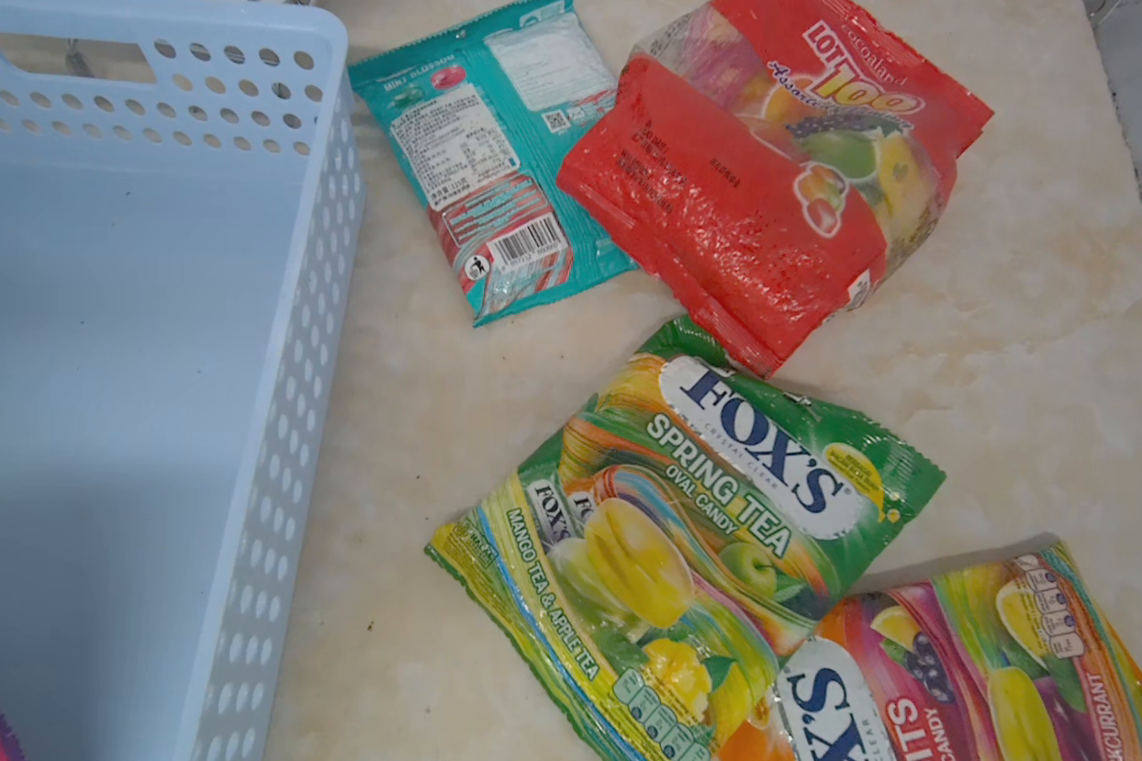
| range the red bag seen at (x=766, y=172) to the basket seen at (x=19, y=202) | 0.349m |
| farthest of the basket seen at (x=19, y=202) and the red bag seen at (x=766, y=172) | the basket |
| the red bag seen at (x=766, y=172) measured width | 0.146m |
